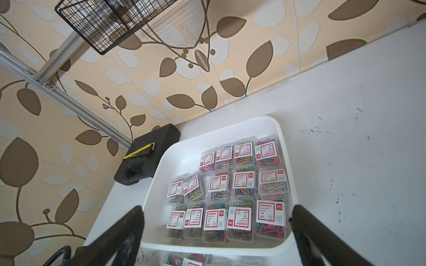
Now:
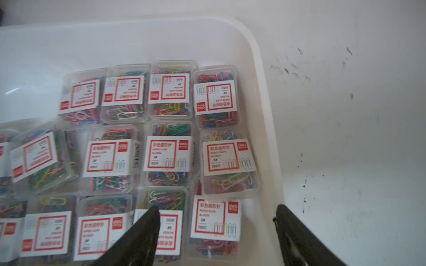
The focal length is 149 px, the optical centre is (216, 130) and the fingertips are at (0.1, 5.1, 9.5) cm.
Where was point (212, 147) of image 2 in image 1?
[264, 173]
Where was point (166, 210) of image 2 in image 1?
[243, 207]
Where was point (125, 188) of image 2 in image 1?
[224, 198]
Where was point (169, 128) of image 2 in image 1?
[243, 169]
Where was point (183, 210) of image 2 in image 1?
[252, 208]
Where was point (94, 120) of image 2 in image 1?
[212, 169]
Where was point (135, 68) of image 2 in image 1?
[228, 145]
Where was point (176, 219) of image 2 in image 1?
[248, 212]
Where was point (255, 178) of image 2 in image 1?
[286, 185]
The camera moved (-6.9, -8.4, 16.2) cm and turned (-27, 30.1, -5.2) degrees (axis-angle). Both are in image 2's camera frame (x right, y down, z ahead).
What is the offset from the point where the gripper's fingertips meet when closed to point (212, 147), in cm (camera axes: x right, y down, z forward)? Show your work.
Match in image 1: (264, 173)
Lens distortion: small, but non-square pixels can throw off triangulation
Estimated depth ≈ 16.2 cm
Right of the camera ≈ -0.4 cm
Down from the camera ≈ 1.7 cm
From the fingertips = (right, down, depth) - fingertips = (-0.4, 1.7, 16.2) - (0.1, 5.1, 9.5) = (-0.5, -3.4, 6.7) cm
Is that point where the fingertips would close? no
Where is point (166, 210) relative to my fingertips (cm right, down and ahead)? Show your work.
Match in image 1: (243, 207)
Lens distortion: small
With the camera's turn undone = (243, 207) rotated by (27, -30.1, 5.2) degrees = (159, 130)
Parallax in y = 130 - 210 = -80 px
Pixels from centre = 130 - 130 = 0 px
Depth = (focal length × move down - pixels from centre × move ahead) / parallax = (149 × (-8.4) - 0 × 16.2) / (-80) = (-1251.6 - 0) / (-80) = -1251.6 / (-80) = 15.6 cm
Right of the camera ≈ -5.2 cm
Down from the camera ≈ 7.9 cm
From the fingertips = (right, down, depth) - fingertips = (-5.2, 7.9, 15.6) - (0.1, 5.1, 9.5) = (-5.3, 2.8, 6.1) cm
Is that point where the fingertips would close? no
